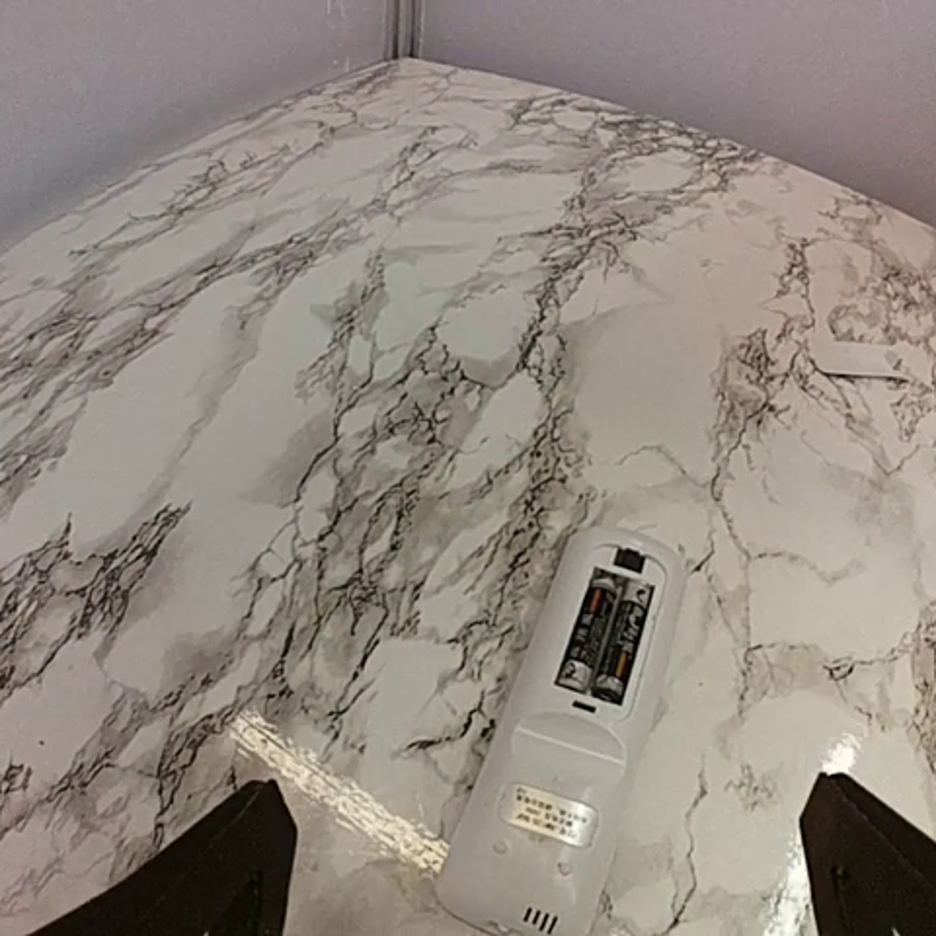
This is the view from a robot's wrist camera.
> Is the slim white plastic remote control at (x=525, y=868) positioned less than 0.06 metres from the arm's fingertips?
No.
